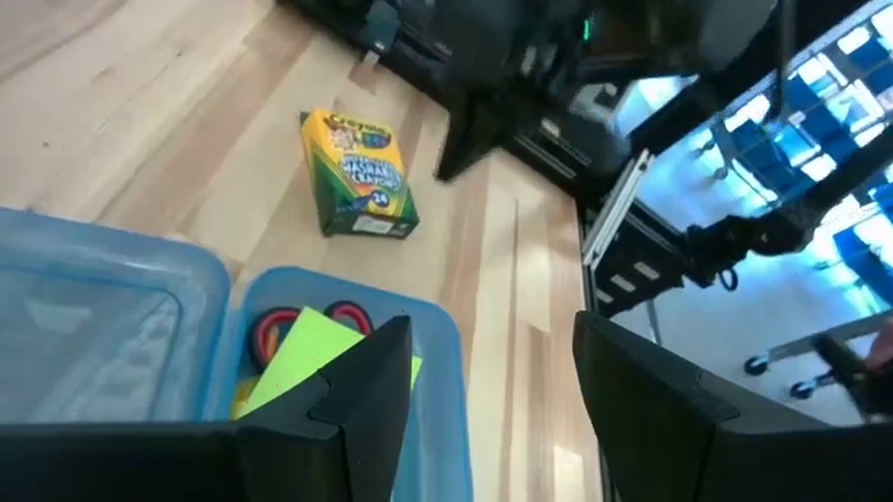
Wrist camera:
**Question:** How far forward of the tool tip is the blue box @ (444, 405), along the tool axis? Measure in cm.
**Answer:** That'd be 16.9 cm.

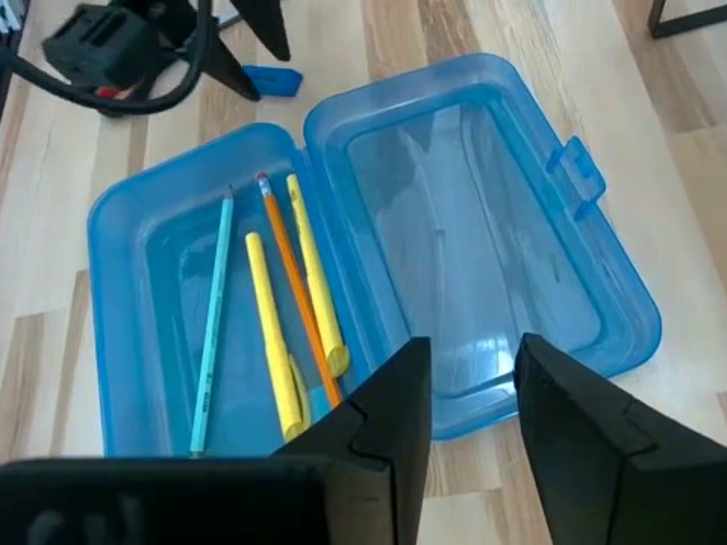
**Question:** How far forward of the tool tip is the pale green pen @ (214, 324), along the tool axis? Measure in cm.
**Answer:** That'd be 16.6 cm.

